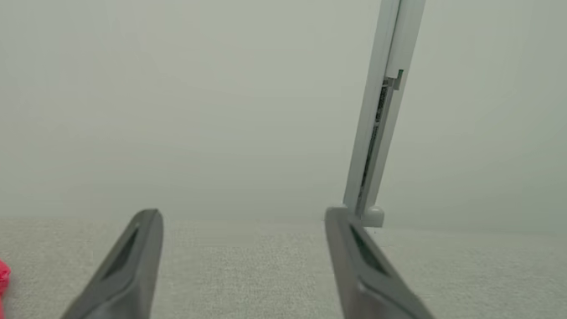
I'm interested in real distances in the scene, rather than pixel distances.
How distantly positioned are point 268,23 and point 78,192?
458mm

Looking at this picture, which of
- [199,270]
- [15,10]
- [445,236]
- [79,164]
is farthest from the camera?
[79,164]

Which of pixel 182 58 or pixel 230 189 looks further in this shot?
pixel 230 189

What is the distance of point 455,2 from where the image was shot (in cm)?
69.9

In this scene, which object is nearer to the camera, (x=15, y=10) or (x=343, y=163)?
(x=15, y=10)

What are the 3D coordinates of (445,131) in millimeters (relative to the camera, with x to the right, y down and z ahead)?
(298, -49, 781)

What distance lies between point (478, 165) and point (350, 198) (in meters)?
0.25

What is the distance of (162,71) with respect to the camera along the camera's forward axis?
0.68 m

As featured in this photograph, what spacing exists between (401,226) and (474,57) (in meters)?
0.34

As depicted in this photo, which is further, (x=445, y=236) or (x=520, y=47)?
(x=520, y=47)

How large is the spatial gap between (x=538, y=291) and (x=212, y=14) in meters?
0.56

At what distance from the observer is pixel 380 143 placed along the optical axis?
30.61 inches

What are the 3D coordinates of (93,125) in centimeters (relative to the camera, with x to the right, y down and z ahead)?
(-33.0, -5.9, 69.6)

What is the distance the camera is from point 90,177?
73.0 centimetres

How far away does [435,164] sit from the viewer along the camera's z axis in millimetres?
803

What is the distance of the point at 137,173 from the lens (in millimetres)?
739

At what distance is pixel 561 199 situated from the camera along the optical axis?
857mm

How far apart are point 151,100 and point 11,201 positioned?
0.33m

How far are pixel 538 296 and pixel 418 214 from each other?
0.47 metres

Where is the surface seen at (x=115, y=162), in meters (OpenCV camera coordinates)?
(-0.303, 0.006, 0.725)

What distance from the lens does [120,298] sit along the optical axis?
7.6 cm

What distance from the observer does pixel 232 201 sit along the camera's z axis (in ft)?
2.56

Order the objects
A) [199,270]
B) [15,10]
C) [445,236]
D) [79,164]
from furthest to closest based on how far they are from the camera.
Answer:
1. [79,164]
2. [15,10]
3. [445,236]
4. [199,270]
